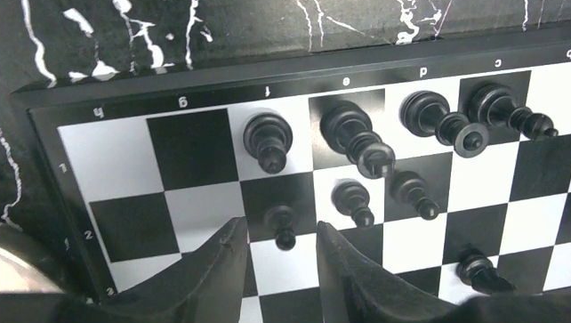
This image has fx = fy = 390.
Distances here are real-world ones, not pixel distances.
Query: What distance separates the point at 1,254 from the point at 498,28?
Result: approx. 21.8 centimetres
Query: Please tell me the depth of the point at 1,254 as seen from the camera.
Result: approx. 13.8 centimetres
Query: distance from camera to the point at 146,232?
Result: approx. 16.7 centimetres
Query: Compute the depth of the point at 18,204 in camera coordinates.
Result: approx. 17.2 centimetres
